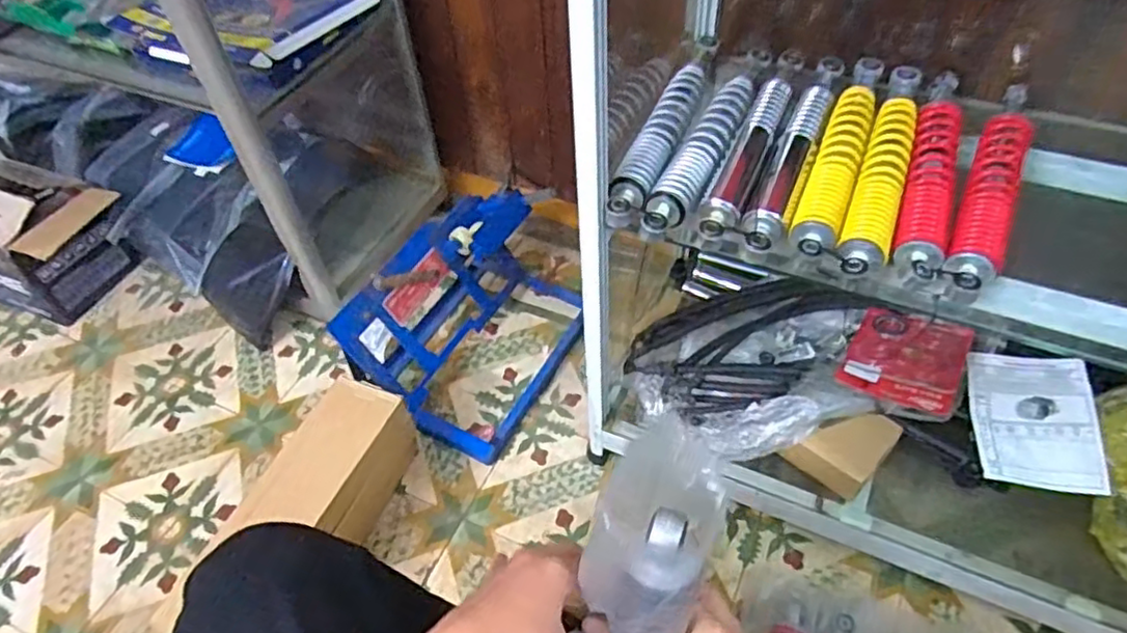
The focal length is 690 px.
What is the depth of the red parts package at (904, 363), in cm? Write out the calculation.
Edges: (849, 341), (964, 375)
True size: about 16.4 cm
Apparent size = sqrt((964 - 849)^2 + (375 - 341)^2) = 120 px
Depth = focal length * true size / apparent size = 690 * 16.4 / 120 = 94.3 cm
